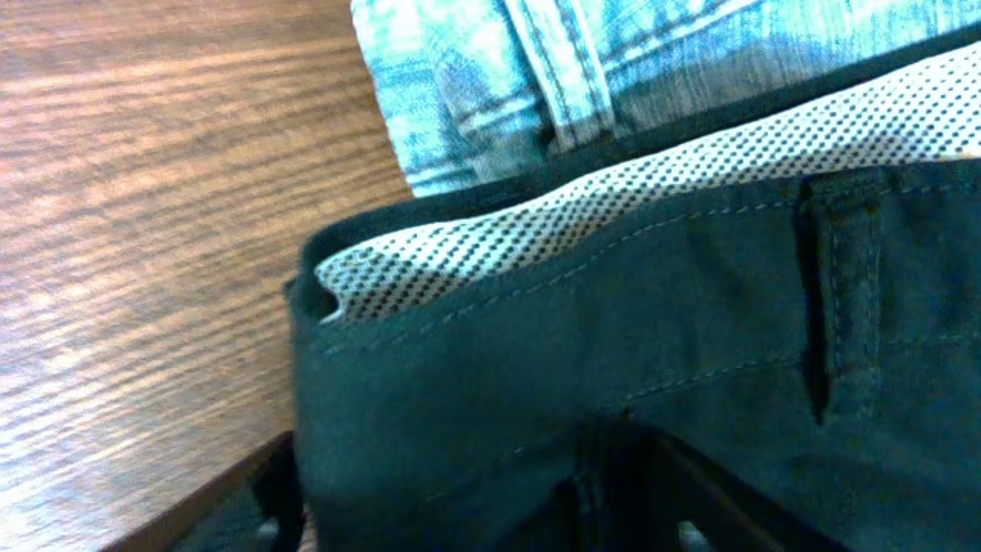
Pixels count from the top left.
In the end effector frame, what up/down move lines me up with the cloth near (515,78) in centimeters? Up by 6.6 cm.
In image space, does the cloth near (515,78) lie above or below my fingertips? Above.
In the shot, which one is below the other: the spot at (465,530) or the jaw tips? The spot at (465,530).
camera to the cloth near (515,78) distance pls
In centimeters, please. 8.2 cm.
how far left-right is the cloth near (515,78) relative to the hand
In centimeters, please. Right by 0.5 cm.
